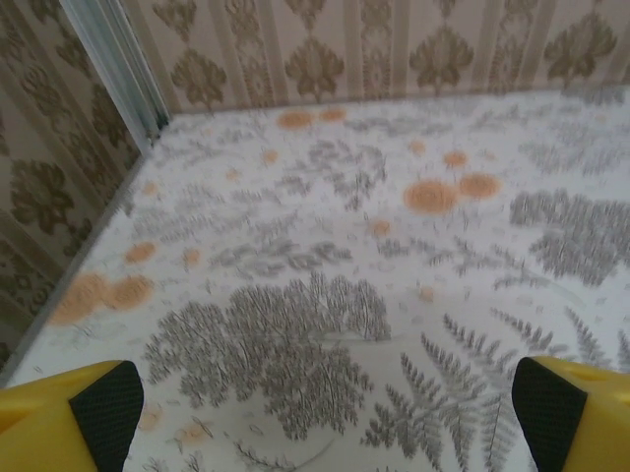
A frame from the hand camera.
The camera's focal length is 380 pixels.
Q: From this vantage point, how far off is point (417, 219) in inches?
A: 11.6 inches
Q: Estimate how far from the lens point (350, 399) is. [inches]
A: 8.3 inches
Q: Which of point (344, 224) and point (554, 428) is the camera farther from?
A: Point (344, 224)
